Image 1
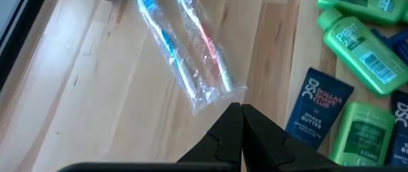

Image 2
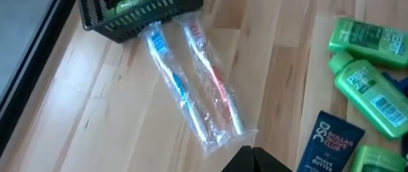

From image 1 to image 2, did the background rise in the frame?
no
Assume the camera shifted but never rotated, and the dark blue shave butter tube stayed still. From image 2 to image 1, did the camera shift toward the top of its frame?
no
